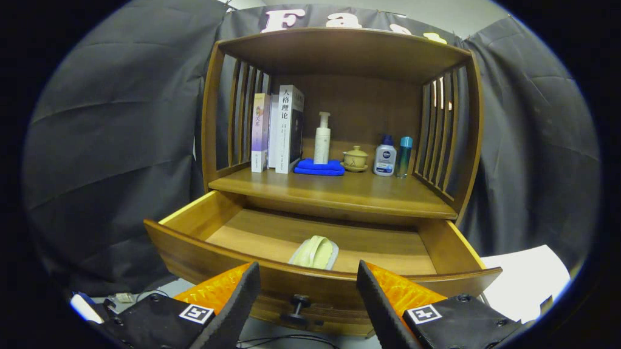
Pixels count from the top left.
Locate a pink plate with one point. No pink plate visible.
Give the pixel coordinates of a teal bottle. (404, 156)
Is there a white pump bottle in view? Yes.
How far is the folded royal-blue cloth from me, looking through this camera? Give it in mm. 536 millimeters.
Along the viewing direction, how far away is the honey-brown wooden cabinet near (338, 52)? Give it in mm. 401 millimeters.
